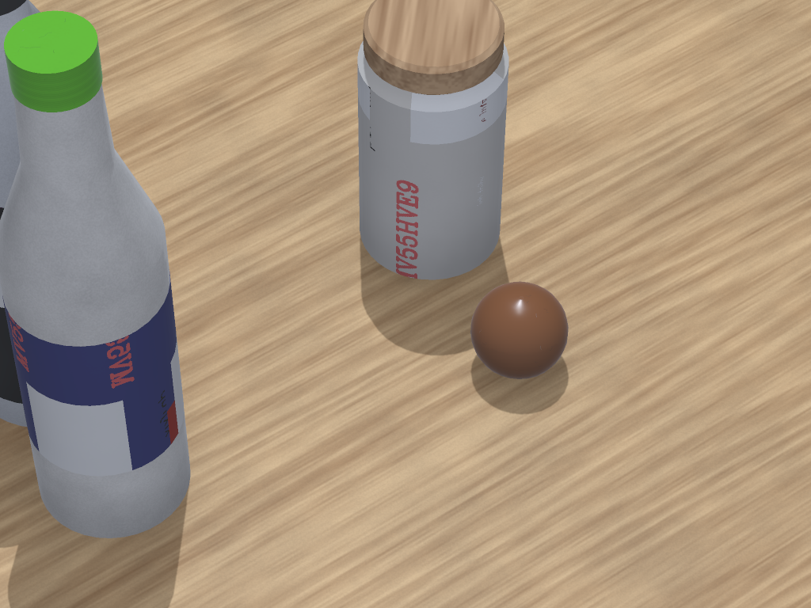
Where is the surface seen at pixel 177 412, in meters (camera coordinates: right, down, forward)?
(-0.086, 0.041, 0.868)

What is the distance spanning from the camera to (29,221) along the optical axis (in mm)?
779

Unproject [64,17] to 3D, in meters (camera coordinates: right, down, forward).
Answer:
(-0.111, -0.093, 0.747)

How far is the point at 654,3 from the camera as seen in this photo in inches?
43.36

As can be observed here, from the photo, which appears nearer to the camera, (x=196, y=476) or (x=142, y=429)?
(x=142, y=429)

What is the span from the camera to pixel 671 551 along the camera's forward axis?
89.0 cm

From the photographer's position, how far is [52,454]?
861 millimetres

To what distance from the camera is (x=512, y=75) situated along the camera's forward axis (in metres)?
1.068

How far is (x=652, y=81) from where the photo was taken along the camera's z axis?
106.6cm

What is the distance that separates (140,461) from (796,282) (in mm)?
300

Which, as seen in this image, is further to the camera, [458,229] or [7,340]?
[458,229]

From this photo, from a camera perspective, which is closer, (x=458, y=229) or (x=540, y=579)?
(x=540, y=579)

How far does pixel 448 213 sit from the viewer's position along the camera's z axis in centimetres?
94.5

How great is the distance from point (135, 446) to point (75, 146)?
145 millimetres

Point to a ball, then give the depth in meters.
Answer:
(519,330), 0.918 meters

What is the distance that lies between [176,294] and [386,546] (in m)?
0.158

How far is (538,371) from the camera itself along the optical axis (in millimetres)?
930

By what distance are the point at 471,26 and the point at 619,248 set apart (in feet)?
0.464
